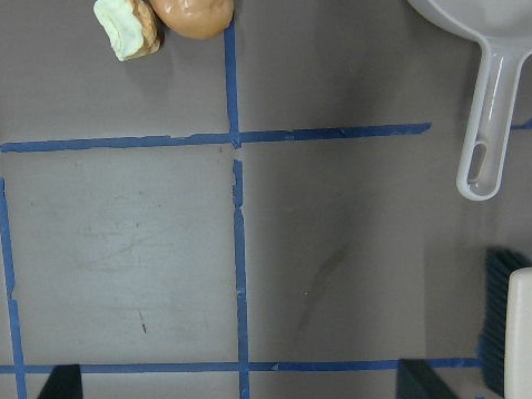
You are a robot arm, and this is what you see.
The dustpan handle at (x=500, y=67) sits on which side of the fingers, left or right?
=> right
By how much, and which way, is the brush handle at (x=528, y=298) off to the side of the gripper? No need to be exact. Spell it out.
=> twenty-eight centimetres to the right
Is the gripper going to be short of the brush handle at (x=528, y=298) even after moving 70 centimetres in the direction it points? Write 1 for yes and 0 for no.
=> 0
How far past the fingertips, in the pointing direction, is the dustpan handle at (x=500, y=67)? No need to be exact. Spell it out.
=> twenty-seven centimetres
